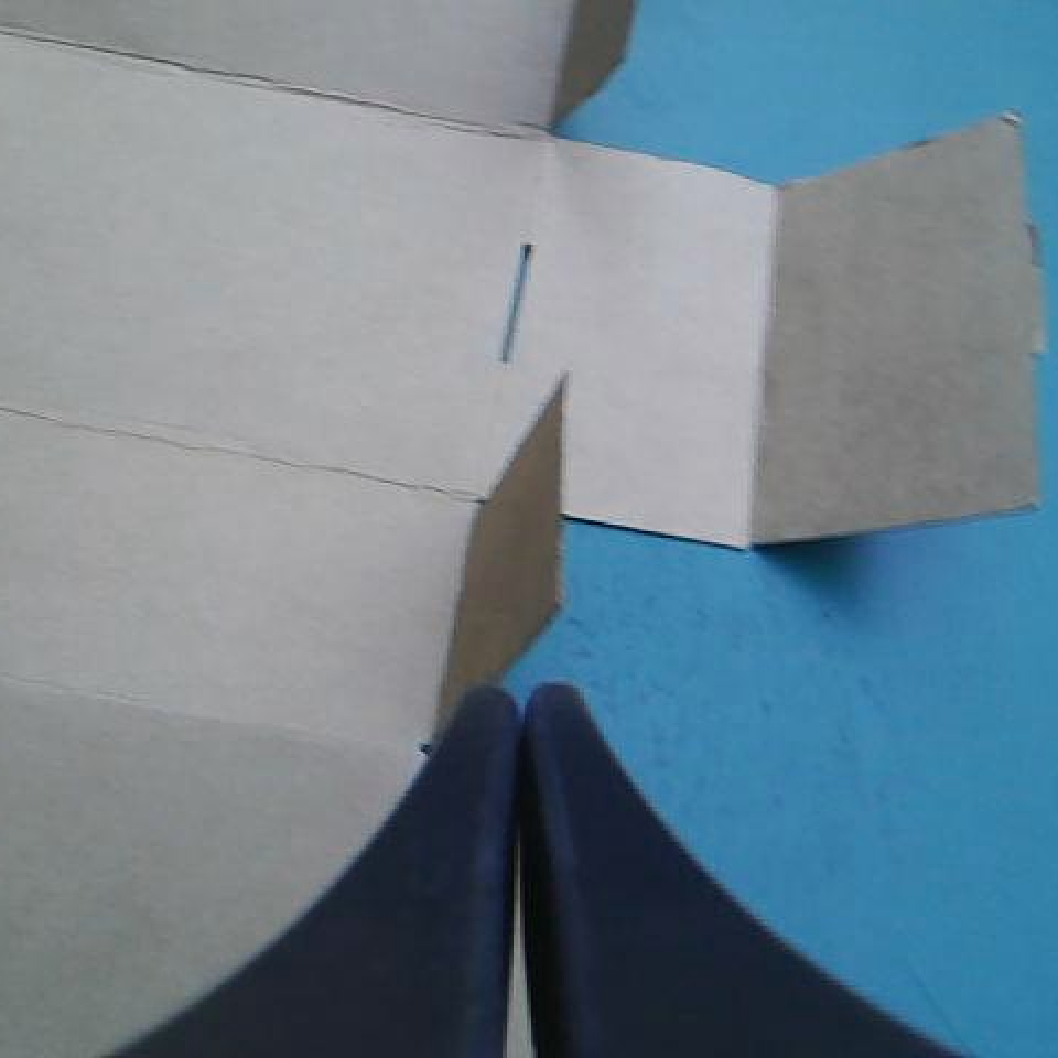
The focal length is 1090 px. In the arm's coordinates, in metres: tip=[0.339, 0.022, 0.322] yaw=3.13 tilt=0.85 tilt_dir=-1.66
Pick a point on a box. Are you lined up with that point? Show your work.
Box: pixel (128, 289)
Where the gripper would land if it went straight down: (421, 947)
Gap right in the picture ≈ -0.126 m
Gap up in the picture ≈ 0.231 m
Picture right, in the arm's axes = (cos(yaw), sin(yaw)) = (cos(3.13), sin(3.13)) = (-1.000, 0.012)
Picture up, in the arm's axes = (-sin(yaw), cos(yaw)) = (-0.012, -1.000)
Move = gap right · picture right + gap up · picture up = -0.126 · (-1.000, 0.012) + 0.231 · (-0.012, -1.000) = (0.123, -0.233) m
New position = tip + move = (0.339, 0.022) + (0.123, -0.233) = (0.462, -0.211) m
Distance to move = √(0.123² + (-0.233)²) = 0.263 m
Lined up (within 0.02 m)? 0.263 ≥ 0.02, so no
